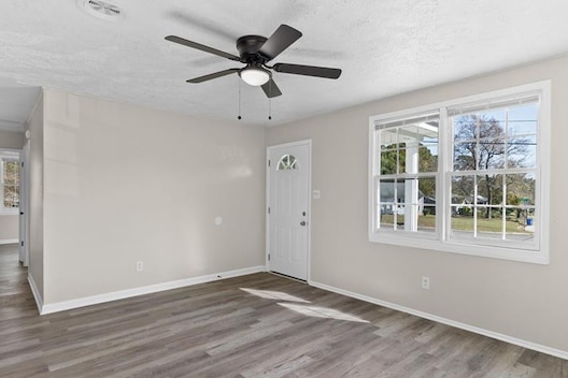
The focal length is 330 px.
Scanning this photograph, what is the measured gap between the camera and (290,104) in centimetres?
437

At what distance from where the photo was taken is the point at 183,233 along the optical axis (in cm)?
495

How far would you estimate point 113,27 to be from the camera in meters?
2.48

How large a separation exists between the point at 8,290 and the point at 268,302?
368 cm

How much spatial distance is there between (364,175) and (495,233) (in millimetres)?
1668

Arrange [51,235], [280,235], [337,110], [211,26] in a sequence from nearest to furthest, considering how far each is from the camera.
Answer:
[211,26], [51,235], [337,110], [280,235]

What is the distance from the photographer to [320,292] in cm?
453

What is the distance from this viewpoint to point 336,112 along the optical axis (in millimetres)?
4657

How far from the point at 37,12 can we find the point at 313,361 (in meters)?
3.21

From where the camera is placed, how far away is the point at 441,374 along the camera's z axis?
239 cm

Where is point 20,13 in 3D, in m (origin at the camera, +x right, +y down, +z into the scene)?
(-1.73, -1.15, 2.31)

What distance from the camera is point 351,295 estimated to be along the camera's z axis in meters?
4.32

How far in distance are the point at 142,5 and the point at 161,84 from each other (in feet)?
5.18

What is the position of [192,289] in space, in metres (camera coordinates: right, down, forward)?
(-1.31, 1.45, 4.70)

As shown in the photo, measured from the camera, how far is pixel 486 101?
3.16 meters

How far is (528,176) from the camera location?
9.60ft

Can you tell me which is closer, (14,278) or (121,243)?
(121,243)

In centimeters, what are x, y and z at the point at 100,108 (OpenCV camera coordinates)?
(-228, -99, 427)

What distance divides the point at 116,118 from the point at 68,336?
262cm

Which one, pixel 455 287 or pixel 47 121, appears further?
pixel 47 121

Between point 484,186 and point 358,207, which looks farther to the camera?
point 358,207

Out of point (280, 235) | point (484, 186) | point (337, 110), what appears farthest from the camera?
point (280, 235)

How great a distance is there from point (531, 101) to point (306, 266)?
351cm
